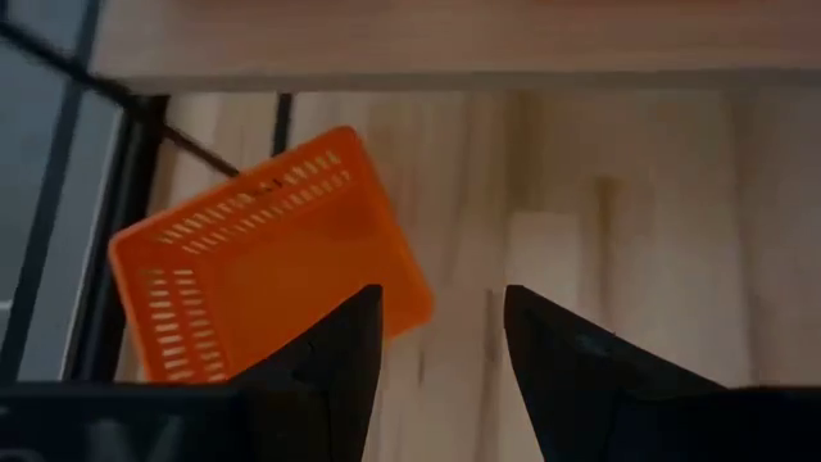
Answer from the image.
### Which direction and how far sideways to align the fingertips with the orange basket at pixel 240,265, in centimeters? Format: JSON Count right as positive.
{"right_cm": -12.4}

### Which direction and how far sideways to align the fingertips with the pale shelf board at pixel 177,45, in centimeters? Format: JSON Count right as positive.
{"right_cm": -9.1}

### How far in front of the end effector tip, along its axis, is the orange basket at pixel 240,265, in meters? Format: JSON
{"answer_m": 0.153}

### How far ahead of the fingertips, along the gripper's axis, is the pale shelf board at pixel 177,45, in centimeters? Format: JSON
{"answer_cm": 5.8}

